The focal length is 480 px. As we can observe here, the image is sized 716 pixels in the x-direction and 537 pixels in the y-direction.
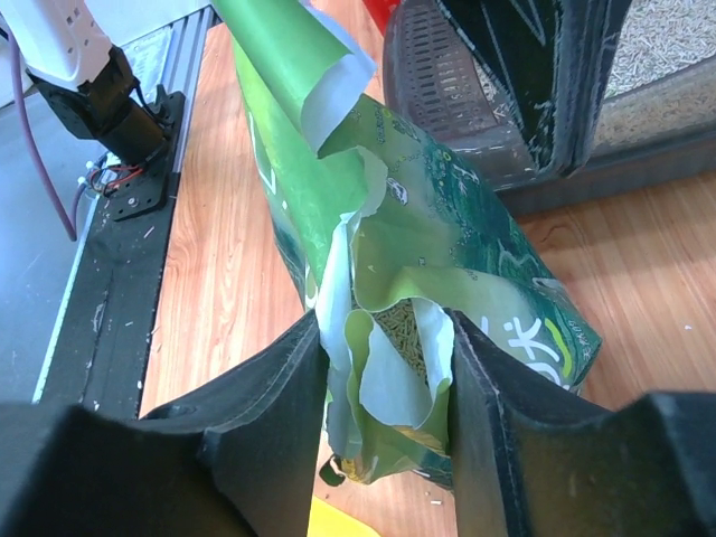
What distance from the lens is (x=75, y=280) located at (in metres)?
0.542

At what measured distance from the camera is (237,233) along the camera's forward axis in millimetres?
482

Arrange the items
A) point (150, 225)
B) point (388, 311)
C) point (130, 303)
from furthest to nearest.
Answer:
1. point (150, 225)
2. point (130, 303)
3. point (388, 311)

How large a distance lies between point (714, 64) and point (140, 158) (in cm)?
56.1

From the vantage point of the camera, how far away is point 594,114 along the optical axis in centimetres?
13.4

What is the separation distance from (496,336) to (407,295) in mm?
40

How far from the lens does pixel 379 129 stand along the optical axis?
20.5cm

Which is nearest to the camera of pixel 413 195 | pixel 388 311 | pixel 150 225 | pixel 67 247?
pixel 388 311

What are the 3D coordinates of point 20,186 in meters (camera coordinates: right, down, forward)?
(-0.485, -0.119, 0.713)

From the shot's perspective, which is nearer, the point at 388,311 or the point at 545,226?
the point at 388,311

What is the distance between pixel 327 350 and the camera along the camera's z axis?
126 millimetres

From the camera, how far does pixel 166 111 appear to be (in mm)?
631

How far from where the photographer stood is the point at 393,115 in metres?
0.217

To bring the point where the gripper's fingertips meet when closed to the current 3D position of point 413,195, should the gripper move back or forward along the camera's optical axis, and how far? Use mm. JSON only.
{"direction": "forward", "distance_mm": 49}

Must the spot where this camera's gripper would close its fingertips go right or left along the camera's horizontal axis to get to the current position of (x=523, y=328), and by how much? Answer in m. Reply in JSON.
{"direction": "right", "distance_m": 0.056}

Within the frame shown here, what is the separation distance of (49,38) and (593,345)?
19.11 inches

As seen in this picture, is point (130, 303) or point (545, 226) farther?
point (130, 303)

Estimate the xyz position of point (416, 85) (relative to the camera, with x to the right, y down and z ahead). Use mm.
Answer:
(46, -140, 365)

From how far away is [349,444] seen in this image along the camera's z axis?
135mm

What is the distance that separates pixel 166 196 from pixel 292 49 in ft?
1.628

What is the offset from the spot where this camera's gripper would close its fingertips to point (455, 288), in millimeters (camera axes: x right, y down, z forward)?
(31, -11, 10)

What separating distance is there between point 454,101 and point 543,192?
94mm

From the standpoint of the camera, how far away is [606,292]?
0.310 metres

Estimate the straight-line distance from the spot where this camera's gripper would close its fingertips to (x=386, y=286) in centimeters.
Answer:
1.5

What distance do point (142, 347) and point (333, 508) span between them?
9.70 inches

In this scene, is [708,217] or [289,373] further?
[708,217]

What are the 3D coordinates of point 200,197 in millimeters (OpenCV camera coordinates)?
(-171, -78, 534)
